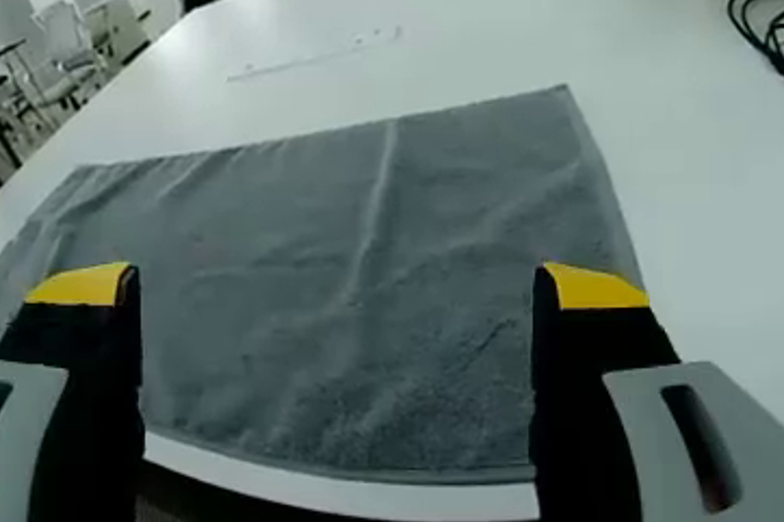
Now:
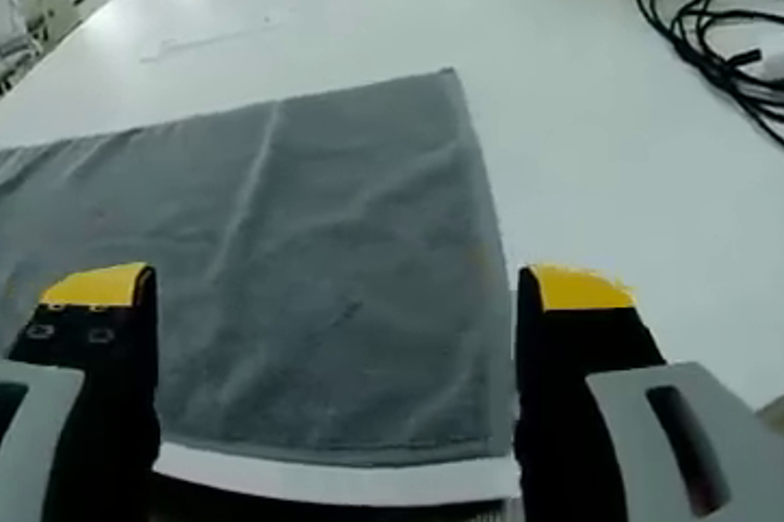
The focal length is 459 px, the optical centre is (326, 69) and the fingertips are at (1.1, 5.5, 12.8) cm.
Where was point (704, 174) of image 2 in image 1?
out of view
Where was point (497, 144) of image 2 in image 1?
[615, 161]
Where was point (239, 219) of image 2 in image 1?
[366, 244]
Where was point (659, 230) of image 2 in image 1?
[771, 240]
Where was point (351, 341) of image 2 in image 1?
[497, 363]
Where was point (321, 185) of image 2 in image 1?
[448, 207]
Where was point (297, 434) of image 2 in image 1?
[448, 457]
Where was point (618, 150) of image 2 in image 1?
[728, 164]
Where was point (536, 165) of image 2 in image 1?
[657, 182]
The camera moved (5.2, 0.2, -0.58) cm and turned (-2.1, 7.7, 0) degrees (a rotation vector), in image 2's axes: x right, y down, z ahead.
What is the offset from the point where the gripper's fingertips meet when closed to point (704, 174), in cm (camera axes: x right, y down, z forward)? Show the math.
Same point in image 1: out of view, so can't triangulate
Estimated depth ≈ 22.8 cm
Right of the camera ≈ 26.0 cm
Down from the camera ≈ 7.2 cm
From the fingertips = (right, down, depth) - fingertips = (26.0, 7.2, 22.8) - (1.1, 5.5, 12.8) = (24.9, 1.7, 10.0) cm
Between the fingers? no
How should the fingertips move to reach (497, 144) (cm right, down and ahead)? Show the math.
Same point in image 1: (615, 161)
Lens distortion: too large to triangulate
Estimated depth ≈ 33.3 cm
Right of the camera ≈ 13.2 cm
Down from the camera ≈ 5.8 cm
From the fingertips = (right, down, depth) - fingertips = (13.2, 5.8, 33.3) - (1.1, 5.5, 12.8) = (12.1, 0.3, 20.5) cm
Between the fingers? no
